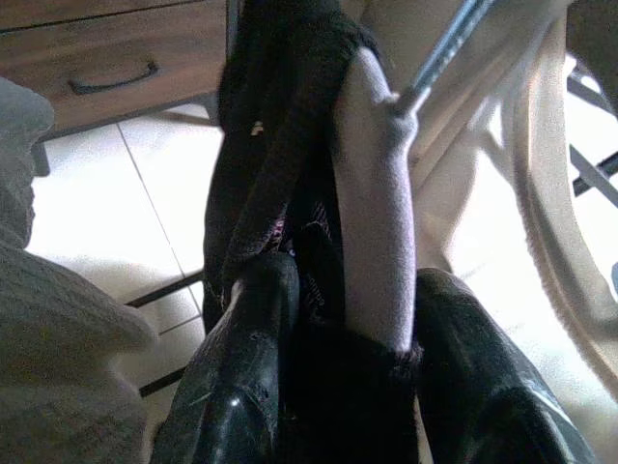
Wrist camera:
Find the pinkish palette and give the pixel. I'd need a view that shows the pinkish palette, and this one doesn't.
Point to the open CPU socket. No open CPU socket in view, so I can't say.
